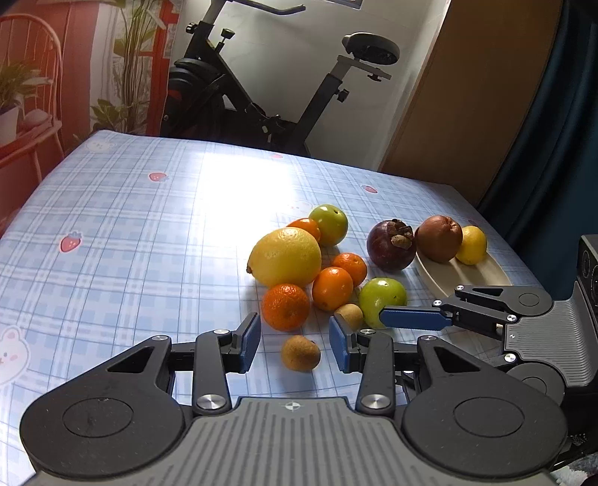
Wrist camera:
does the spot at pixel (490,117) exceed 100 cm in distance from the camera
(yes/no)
No

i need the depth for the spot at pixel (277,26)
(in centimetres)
97.6 cm

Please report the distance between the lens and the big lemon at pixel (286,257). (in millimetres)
224 mm

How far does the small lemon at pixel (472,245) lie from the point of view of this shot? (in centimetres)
34.4 cm

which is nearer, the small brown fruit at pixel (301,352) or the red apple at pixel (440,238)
The small brown fruit

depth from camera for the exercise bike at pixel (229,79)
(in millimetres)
925 mm

